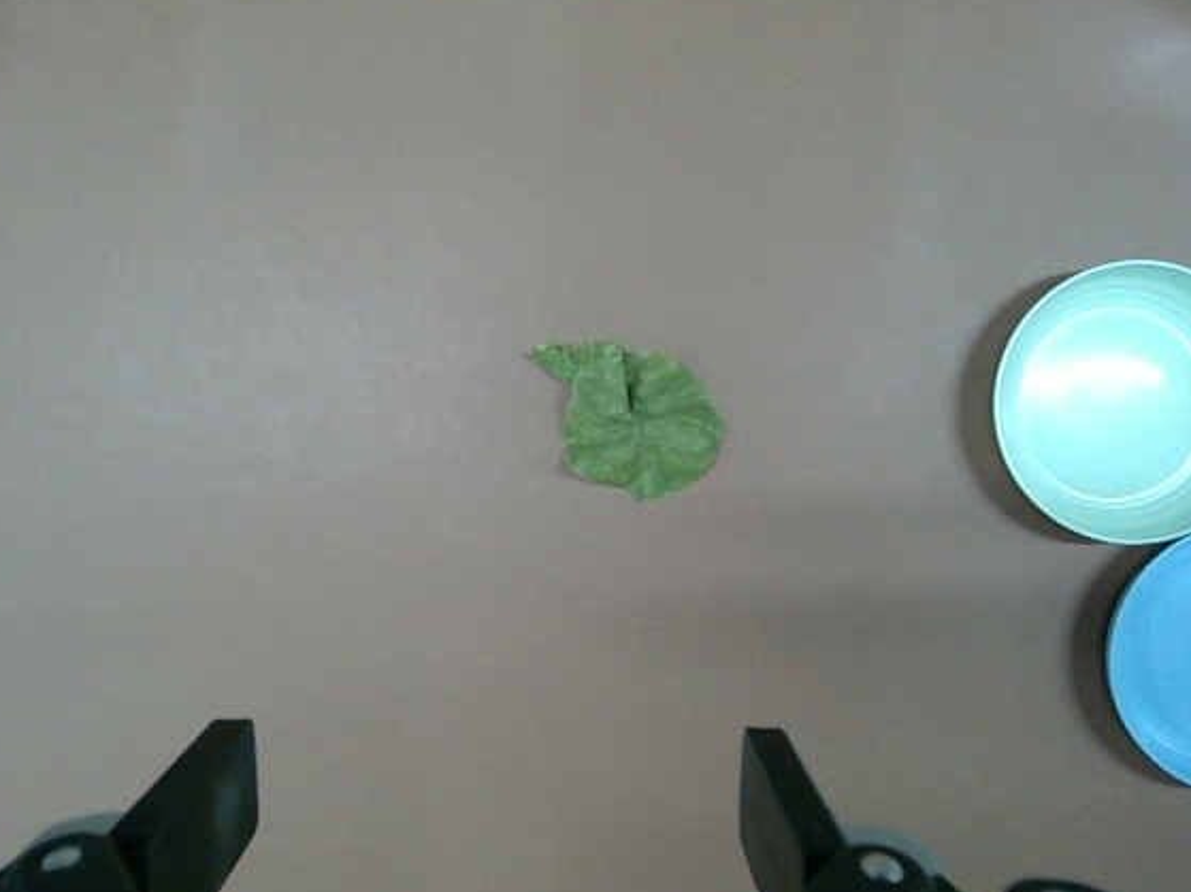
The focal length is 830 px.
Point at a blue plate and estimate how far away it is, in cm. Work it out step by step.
Position in the image: (1175, 663)
Edge pixels: (1166, 548), (1166, 771)
Size in the image = 771 - 548 = 223 px
Actual size ≈ 15.9 cm
Depth = focal length · actual size / size in the image = 830 · 15.9 / 223 = 59.2 cm
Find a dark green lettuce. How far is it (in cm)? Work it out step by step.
Position in the image: (631, 418)
Edge pixels: (612, 344), (662, 495)
Size in the image = √((662 - 612)² + (495 - 344)²) = 159 px
Actual size ≈ 11.5 cm
Depth = focal length · actual size / size in the image = 830 · 11.5 / 159 = 60.0 cm
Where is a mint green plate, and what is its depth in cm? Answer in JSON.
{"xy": [1115, 403], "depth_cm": 58.7}
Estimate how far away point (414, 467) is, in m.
0.60
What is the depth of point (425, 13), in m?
0.60
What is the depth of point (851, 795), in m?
0.60
